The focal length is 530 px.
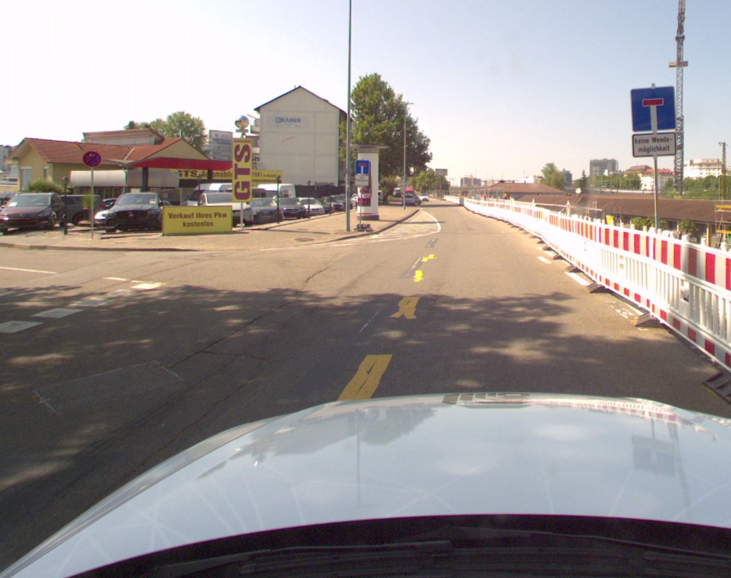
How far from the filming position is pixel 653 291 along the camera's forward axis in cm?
566

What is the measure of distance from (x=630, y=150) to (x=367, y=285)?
4.86 metres

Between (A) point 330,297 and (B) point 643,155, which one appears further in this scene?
(A) point 330,297

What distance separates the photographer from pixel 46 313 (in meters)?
8.31

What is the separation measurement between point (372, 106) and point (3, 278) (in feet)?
197

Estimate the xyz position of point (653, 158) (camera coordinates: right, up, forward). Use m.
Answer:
(4.14, 1.79, 6.88)

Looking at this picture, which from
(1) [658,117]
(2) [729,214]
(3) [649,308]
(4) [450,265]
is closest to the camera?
(3) [649,308]

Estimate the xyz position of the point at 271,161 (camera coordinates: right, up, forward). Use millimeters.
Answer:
(-11645, 16274, 71042)

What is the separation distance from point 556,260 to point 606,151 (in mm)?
4908

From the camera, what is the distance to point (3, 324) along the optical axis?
7.69m

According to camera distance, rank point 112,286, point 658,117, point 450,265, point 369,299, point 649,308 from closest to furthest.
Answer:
point 649,308 < point 658,117 < point 369,299 < point 112,286 < point 450,265

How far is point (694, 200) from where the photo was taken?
54331mm

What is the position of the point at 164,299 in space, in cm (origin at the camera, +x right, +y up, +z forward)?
(-289, -8, 900)

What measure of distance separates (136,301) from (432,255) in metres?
6.88

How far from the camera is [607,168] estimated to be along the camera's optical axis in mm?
6903

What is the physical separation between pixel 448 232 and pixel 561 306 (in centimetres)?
1490

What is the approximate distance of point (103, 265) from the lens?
1390cm

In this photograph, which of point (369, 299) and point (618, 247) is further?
point (369, 299)

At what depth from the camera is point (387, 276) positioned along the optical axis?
10.2 metres

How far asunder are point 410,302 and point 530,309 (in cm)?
175

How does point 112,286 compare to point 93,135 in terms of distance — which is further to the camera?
point 93,135

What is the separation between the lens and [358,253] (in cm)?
1483

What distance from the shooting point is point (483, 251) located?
1417 cm
